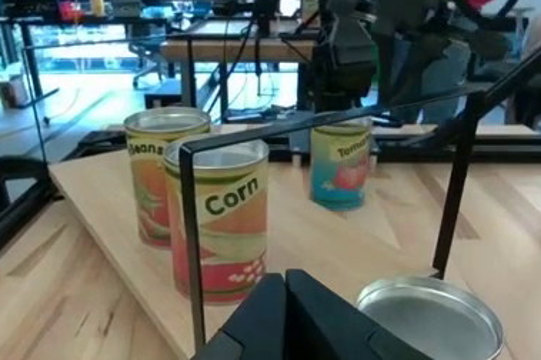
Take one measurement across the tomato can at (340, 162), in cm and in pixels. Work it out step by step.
Physical size ≈ 6.4 cm
Edges: (312, 162), (369, 164)
Size in pixels = √((369 − 312)² + (164 − 162)²) = 57 px
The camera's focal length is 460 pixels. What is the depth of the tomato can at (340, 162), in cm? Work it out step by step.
Distance = focal length × physical size ÷ size in pixels = 460 × 6.4 ÷ 57 = 51.6 cm
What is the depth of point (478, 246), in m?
0.46
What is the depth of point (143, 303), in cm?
32.0
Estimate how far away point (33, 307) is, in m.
0.38
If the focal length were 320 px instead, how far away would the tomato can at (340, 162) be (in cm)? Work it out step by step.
Distance = focal length × physical size ÷ size in pixels = 320 × 6.4 ÷ 57 = 35.9 cm
